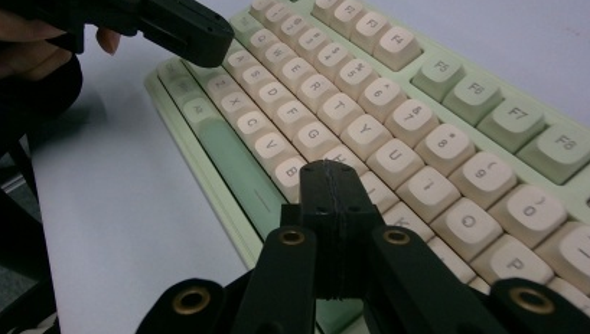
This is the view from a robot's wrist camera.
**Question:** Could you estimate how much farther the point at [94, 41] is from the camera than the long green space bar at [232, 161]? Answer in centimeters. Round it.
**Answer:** 14

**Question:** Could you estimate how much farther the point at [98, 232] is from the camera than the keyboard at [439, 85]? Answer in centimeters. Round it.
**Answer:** 4

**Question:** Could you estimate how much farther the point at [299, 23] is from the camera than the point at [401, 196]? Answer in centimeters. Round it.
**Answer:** 6

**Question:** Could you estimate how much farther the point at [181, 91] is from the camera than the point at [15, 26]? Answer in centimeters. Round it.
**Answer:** 5

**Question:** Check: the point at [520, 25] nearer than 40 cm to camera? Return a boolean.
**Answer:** True

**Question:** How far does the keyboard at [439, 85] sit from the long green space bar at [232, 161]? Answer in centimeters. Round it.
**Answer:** 10

